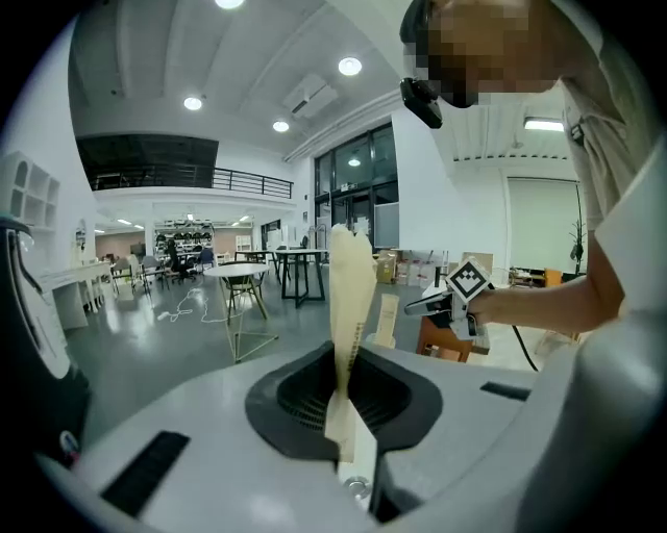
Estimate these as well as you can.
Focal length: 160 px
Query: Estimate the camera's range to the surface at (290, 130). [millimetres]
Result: 4949
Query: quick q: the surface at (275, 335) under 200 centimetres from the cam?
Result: Yes.
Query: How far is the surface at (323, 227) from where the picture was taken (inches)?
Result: 228.8
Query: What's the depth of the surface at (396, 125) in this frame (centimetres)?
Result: 320.6
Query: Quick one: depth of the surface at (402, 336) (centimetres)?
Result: 139.6
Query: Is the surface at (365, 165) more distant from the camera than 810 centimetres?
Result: No.
